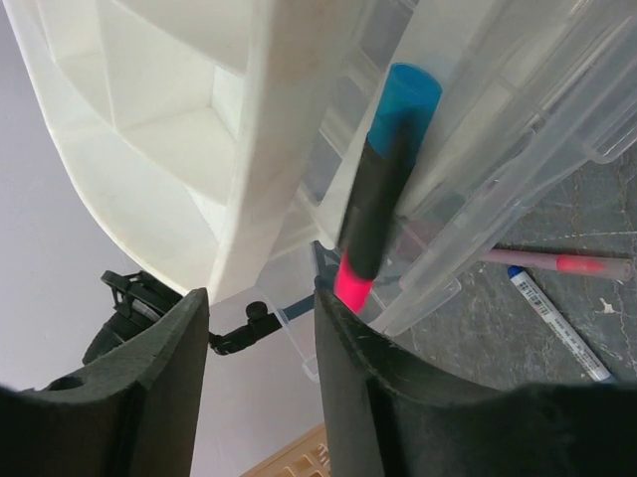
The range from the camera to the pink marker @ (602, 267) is 26.2 cm.
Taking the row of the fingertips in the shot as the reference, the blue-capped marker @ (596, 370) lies below it.
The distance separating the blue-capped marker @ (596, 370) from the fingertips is 27.6 cm.
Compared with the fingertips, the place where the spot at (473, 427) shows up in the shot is lower.
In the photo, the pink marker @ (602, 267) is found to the right of the gripper.
